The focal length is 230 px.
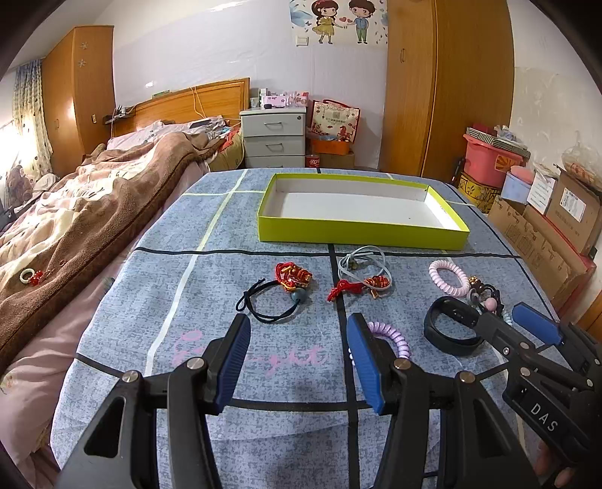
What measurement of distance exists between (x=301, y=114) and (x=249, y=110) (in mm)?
322

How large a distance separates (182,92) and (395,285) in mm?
2023

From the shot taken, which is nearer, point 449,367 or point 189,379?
point 189,379

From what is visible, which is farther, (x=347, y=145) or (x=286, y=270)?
(x=347, y=145)

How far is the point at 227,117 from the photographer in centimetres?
144.9

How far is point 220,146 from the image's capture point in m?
1.120

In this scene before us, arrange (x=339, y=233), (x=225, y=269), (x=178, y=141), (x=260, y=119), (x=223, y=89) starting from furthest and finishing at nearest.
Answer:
(x=223, y=89) > (x=260, y=119) > (x=178, y=141) > (x=339, y=233) > (x=225, y=269)

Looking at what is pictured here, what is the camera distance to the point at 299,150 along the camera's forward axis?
1.312 m

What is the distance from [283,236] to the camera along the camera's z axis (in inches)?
10.38

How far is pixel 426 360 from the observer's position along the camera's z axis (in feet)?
0.499

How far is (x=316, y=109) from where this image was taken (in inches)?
54.50

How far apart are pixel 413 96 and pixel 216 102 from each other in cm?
135.9

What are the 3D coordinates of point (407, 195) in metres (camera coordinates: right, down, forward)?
(0.193, -0.111, 0.362)

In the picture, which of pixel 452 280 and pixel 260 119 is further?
pixel 260 119

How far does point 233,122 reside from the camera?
1.450 metres

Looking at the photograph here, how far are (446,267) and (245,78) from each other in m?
1.804

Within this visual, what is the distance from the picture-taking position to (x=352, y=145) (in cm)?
165.5

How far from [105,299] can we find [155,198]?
48.7 cm

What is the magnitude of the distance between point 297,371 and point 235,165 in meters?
1.303

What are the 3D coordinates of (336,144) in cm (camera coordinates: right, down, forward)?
(27.7, -81.1, 148.5)

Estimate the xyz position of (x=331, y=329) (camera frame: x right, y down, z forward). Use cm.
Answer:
(2.7, 5.7, 17.9)

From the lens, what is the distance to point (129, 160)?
39.82 inches

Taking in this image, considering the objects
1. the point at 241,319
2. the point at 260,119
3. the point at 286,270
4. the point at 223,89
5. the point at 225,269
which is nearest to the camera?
the point at 241,319
